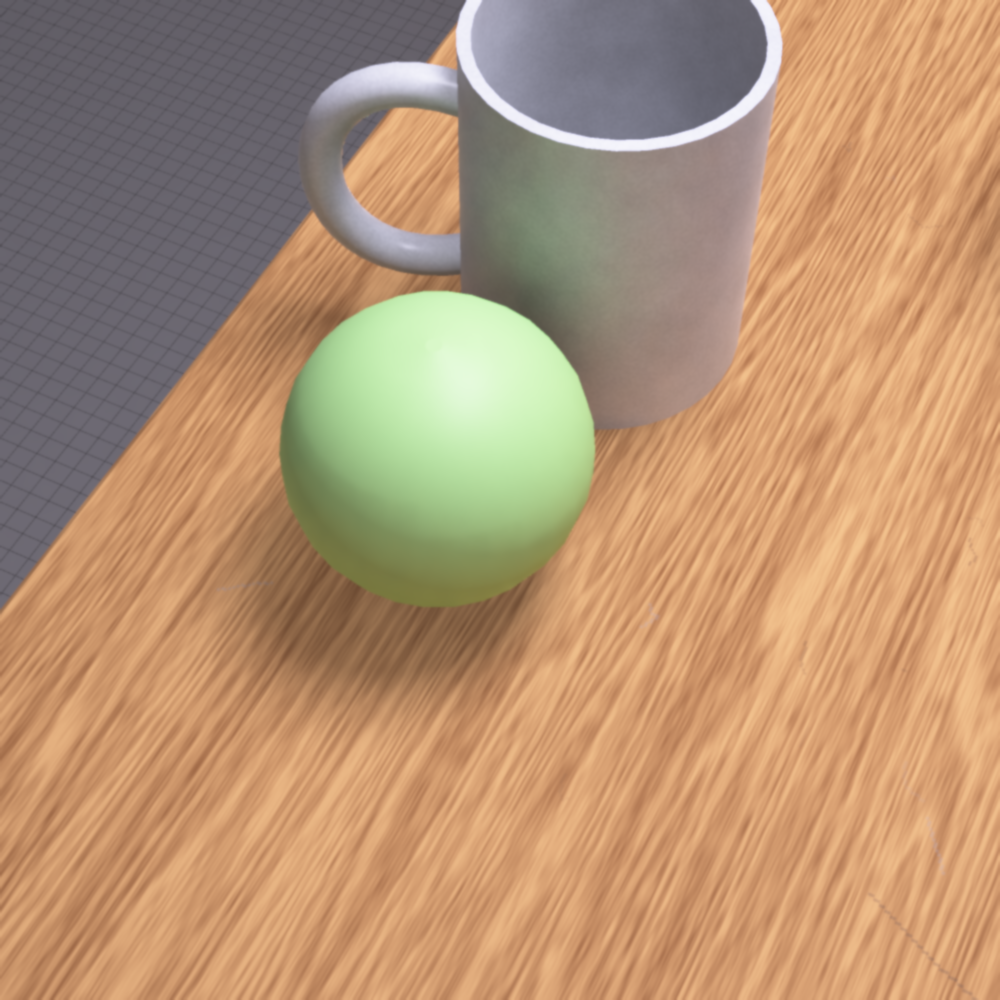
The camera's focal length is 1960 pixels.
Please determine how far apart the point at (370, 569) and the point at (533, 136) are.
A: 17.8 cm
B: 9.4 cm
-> B
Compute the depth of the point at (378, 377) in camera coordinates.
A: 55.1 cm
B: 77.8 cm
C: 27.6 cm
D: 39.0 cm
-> D
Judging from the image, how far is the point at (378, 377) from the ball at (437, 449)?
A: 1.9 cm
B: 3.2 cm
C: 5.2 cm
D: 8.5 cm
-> A
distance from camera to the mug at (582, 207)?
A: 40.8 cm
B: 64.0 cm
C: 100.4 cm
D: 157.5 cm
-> A
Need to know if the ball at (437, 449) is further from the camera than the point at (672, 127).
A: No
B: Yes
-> A
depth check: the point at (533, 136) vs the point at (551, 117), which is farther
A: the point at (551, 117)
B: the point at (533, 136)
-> A
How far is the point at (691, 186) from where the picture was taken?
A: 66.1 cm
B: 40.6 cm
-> B
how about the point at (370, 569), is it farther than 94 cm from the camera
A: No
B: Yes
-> A
